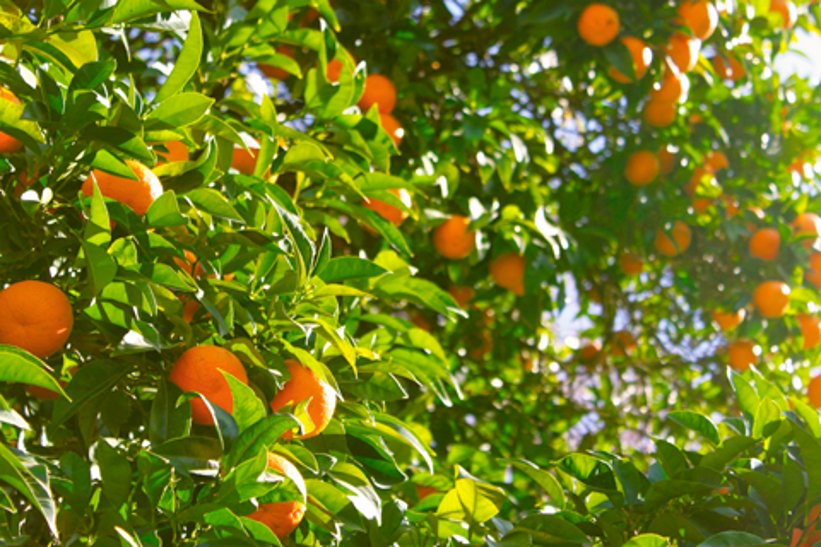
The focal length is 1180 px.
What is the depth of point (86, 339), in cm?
111.7
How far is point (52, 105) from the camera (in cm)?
105.3
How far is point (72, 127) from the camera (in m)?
1.034
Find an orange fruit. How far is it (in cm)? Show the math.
Location: (281, 510)
Edge pixels: (279, 539), (284, 458)
Apparent size = √((284 - 279)² + (539 - 458)²) = 81 px
Physical size ≈ 6.9 cm
Depth = focal length · physical size / apparent size = 1180 · 6.9 / 81 = 100.5 cm
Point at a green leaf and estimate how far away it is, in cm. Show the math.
Location: (183, 62)
Edge pixels: (161, 101), (199, 16)
Apparent size = √((199 - 161)² + (101 - 16)²) = 93 px
Physical size ≈ 8.8 cm
Depth = focal length · physical size / apparent size = 1180 · 8.8 / 93 = 111.7 cm
